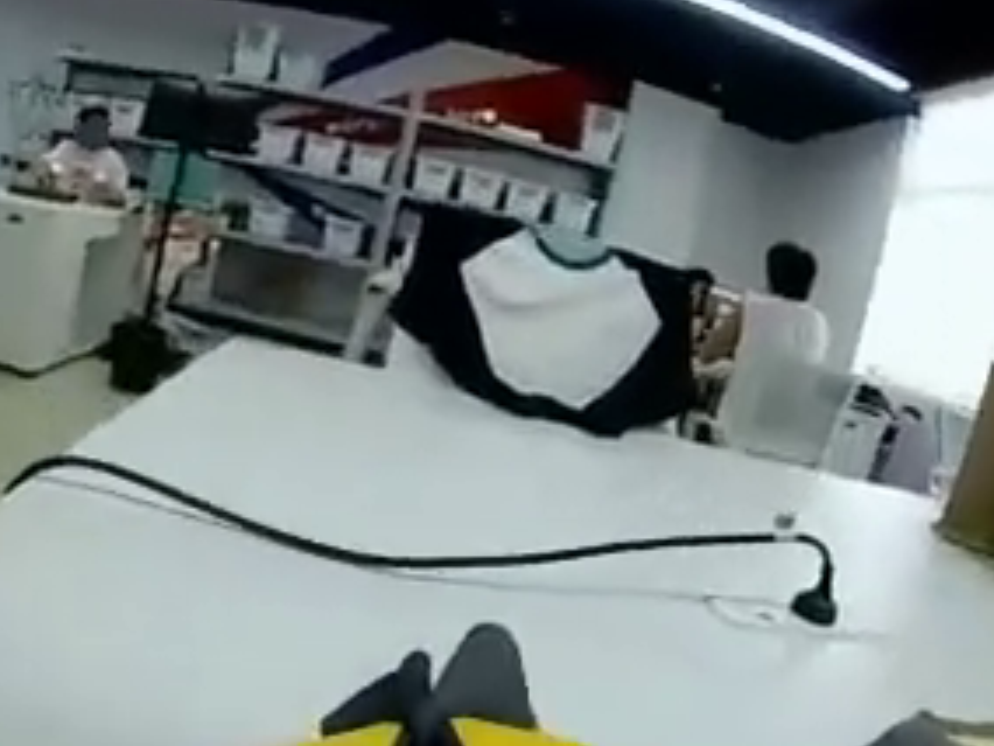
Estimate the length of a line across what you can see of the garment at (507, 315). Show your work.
Actual span ≈ 45.7 cm
Edge pixels: (404, 290), (692, 362)
Span in the image = sqrt((692 - 404)^2 + (362 - 290)^2) = 297 px
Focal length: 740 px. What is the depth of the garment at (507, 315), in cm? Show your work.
Distance from the camera = focal length * actual span / span in the image = 740 * 45.7 / 297 = 113.9 cm
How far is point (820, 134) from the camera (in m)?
4.736
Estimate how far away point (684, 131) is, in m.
4.963
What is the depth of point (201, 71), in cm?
486.7
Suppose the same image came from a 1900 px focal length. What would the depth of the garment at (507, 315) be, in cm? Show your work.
Distance from the camera = focal length * actual span / span in the image = 1900 * 45.7 / 297 = 292.4 cm
